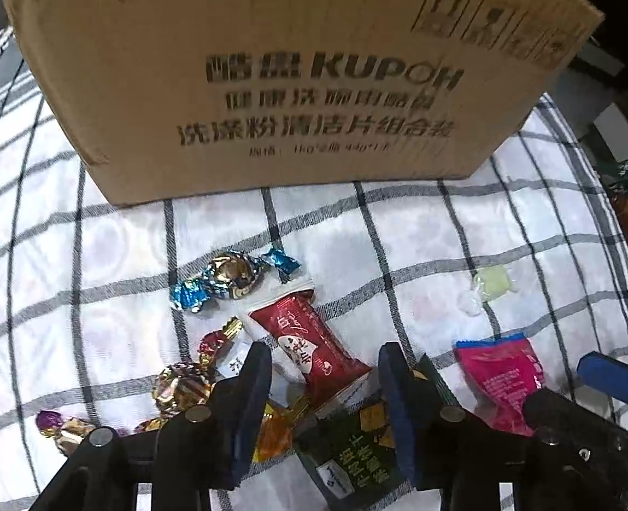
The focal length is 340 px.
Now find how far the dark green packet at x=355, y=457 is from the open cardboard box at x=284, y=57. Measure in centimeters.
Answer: 16.8 centimeters
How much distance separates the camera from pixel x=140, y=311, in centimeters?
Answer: 15.5 centimeters
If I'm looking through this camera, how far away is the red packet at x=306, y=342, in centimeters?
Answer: 14.6 centimeters
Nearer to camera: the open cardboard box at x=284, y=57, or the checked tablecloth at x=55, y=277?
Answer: the open cardboard box
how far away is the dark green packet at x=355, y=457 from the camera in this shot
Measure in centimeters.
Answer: 13.4 centimeters
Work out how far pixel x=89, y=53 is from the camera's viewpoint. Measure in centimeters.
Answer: 7.7 centimeters
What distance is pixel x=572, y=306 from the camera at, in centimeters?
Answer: 19.5 centimeters
